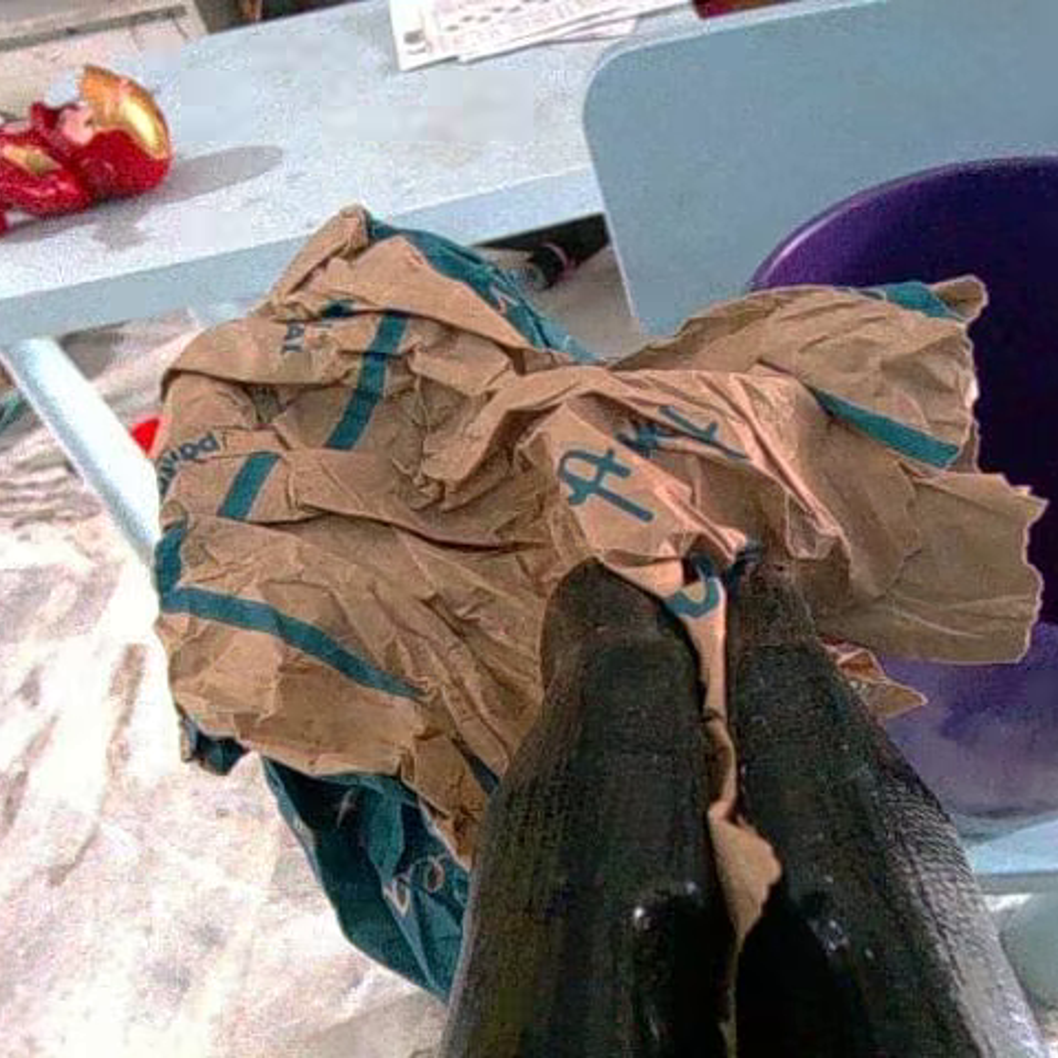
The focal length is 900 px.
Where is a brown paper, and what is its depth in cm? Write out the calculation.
Position in the image: (391, 472)
Edges: (163, 526), (1030, 625)
Span in pixels = √((1030 - 163)² + (625 - 526)²) = 873 px
Actual span ≈ 11.9 cm
Depth = focal length × actual span / span in pixels = 900 × 11.9 / 873 = 12.3 cm
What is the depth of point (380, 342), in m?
0.132
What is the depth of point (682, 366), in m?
0.133
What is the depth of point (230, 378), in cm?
13.2
